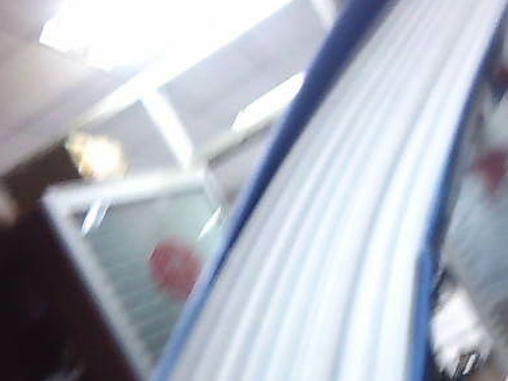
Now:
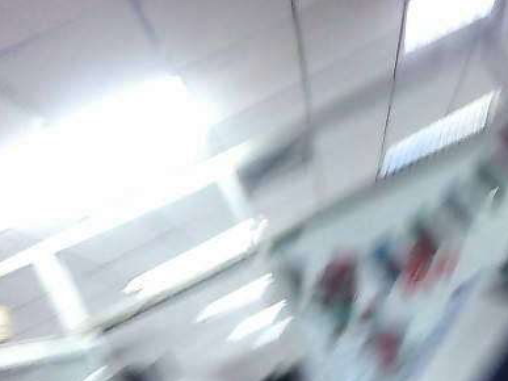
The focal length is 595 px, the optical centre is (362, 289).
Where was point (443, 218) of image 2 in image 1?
out of view
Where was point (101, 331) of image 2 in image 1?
[208, 162]
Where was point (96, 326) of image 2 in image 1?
[201, 156]
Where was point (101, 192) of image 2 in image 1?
[195, 19]
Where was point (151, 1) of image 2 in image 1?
out of view
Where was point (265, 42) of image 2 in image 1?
out of view
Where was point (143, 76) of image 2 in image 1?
out of view
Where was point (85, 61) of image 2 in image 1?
out of view
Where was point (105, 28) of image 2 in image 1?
out of view
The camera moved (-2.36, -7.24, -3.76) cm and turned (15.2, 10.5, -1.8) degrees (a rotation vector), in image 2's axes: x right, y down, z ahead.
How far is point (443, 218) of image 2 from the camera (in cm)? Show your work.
Same point in image 1: out of view, so can't triangulate
Depth ≈ 292.8 cm
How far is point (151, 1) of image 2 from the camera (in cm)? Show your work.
Same point in image 1: out of view, so can't triangulate
Depth ≈ 216.5 cm
